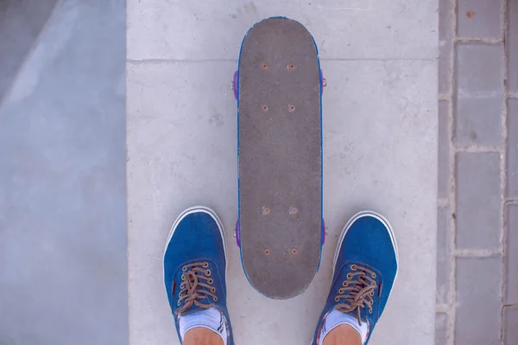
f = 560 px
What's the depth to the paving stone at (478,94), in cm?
104.2 cm

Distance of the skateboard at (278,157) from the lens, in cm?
91.1 cm

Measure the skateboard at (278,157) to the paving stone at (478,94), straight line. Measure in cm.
41.7 cm

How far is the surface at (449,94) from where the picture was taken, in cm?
104.1 cm

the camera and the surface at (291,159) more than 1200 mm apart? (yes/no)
no

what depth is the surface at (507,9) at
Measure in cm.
104.2 cm

